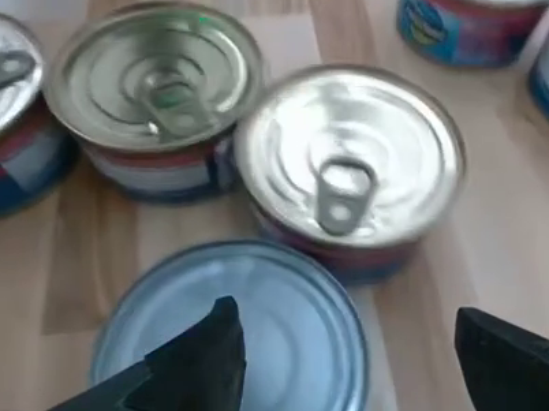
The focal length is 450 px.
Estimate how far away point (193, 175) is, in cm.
18.3
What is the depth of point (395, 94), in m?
0.18
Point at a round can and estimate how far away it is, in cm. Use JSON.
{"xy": [152, 89], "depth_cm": 17.8}
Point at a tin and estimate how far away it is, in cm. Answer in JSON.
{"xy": [465, 32], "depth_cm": 23.1}
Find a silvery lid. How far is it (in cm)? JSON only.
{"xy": [350, 146], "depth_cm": 16.8}
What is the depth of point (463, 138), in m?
0.23
